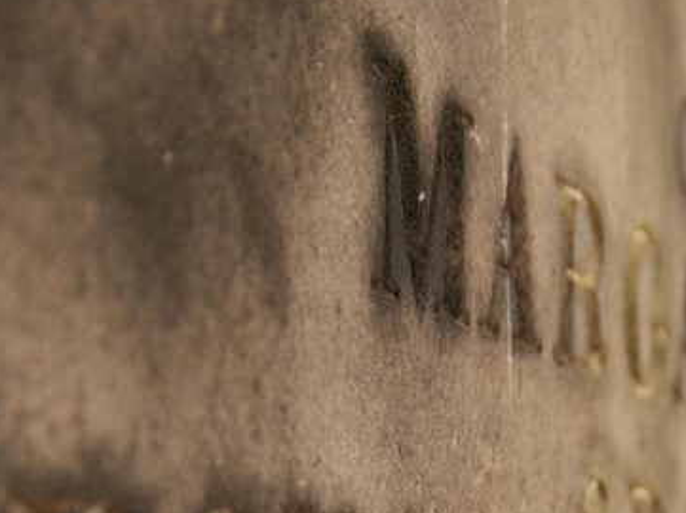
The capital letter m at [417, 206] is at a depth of 41.1 cm.
